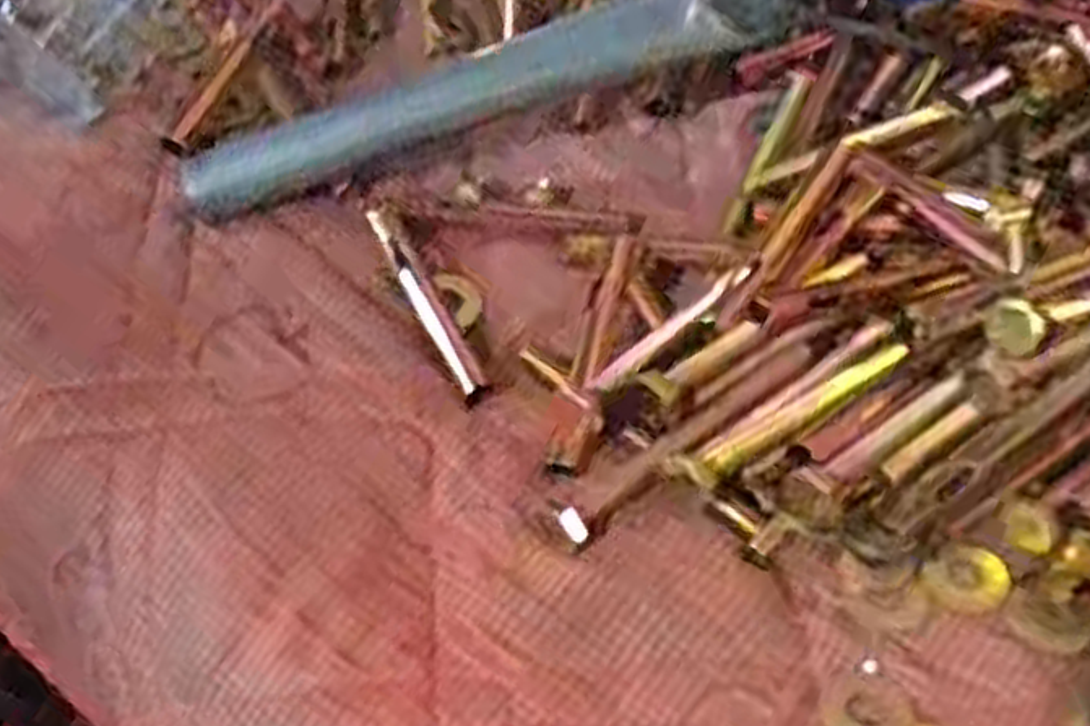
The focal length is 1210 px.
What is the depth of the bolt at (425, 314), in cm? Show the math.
Opposite edges: (370, 207), (481, 397)
Actual size: about 7.4 cm
Size in pixels = sqrt((481 - 370)^2 + (397 - 207)^2) = 220 px
Depth = focal length * actual size / size in pixels = 1210 * 7.4 / 220 = 40.7 cm
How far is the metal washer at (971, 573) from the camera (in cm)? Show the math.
Opposite edges: (919, 577), (1012, 577)
Actual size: about 2.7 cm
Size in pixels = 1012 - 919 = 93 px
Depth = focal length * actual size / size in pixels = 1210 * 2.7 / 93 = 35.1 cm
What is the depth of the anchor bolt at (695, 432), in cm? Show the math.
Opposite edges: (564, 537), (804, 342)
Actual size: about 9.4 cm
Size in pixels = sqrt((804 - 564)^2 + (537 - 342)^2) = 309 px
Depth = focal length * actual size / size in pixels = 1210 * 9.4 / 309 = 36.8 cm
